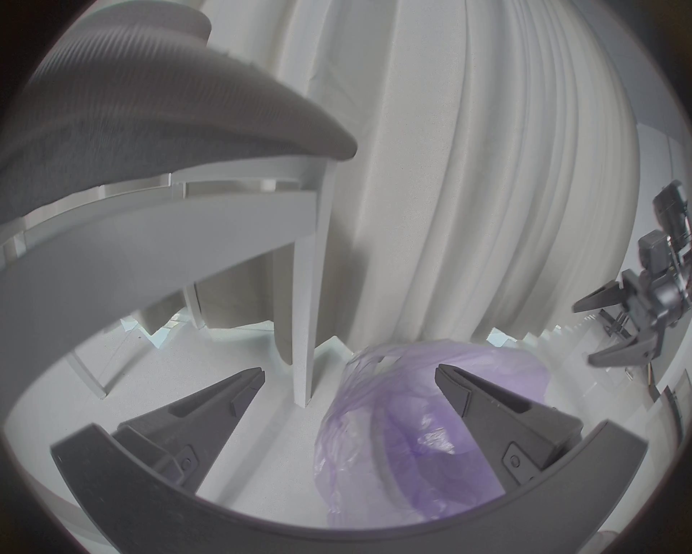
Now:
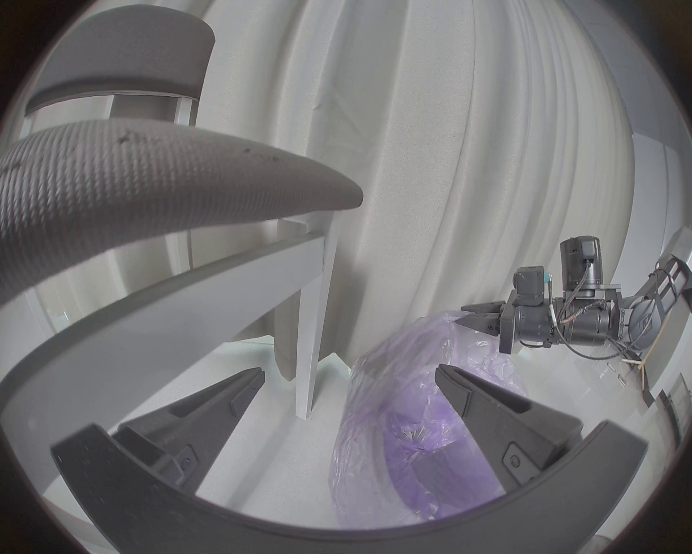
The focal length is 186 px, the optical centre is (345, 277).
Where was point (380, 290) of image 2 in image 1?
[381, 267]
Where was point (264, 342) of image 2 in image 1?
[264, 328]
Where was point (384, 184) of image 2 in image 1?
[382, 156]
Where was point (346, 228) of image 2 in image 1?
[342, 199]
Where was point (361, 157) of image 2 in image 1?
[358, 130]
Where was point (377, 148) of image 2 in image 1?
[374, 121]
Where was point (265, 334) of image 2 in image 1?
[264, 320]
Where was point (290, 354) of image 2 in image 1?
[288, 337]
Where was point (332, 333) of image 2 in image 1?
[332, 314]
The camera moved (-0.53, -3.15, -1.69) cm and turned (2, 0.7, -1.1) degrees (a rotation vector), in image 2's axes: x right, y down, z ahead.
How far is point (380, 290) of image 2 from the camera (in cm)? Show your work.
In image 1: (381, 267)
Lens distortion: small
Without the rotation = (381, 267) rotated by (-2, -0.7, 1.1) degrees = (379, 274)
Shift in y = 274 − 290 = -16 px
Pixels from centre = 274 − 277 = -3 px
Depth = (focal length × move down − pixels from centre × move ahead) ÷ shift = (186 × (-3.15) − (-3) × (-1.69)) ÷ (-16) = (-585.9 − 5.07) ÷ (-16) = -590.97 ÷ (-16) = 36.9 cm
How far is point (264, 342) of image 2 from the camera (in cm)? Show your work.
In image 1: (264, 328)
Lens distortion: too large to triangulate
Depth by eye ≈ 50.5 cm
